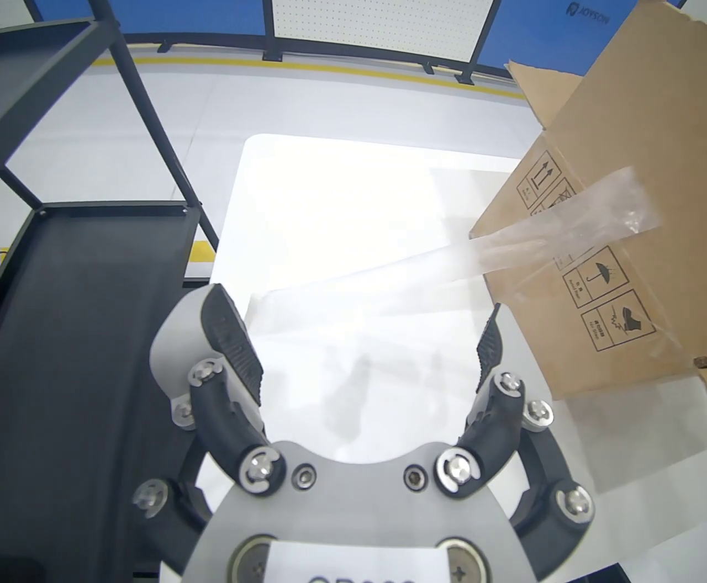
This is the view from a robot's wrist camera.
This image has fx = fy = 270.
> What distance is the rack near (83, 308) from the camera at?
About 46.2 cm.
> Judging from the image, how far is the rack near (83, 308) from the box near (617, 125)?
About 78.0 cm.
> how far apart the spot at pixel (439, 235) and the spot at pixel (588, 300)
About 20.5 cm.
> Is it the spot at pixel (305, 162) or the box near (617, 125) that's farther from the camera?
The spot at pixel (305, 162).
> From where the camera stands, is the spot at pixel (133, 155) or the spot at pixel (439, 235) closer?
The spot at pixel (439, 235).
